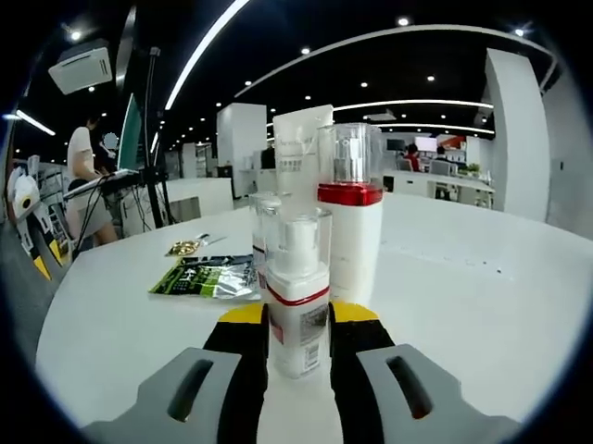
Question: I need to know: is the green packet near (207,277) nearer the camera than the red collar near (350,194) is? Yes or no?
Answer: No

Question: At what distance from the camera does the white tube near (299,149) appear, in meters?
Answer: 0.142 m

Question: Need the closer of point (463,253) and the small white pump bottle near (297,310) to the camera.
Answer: The small white pump bottle near (297,310)

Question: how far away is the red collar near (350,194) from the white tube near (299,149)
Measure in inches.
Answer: 2.3 in

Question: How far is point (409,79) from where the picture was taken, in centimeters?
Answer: 271.3 cm

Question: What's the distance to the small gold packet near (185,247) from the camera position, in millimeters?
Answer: 335 mm

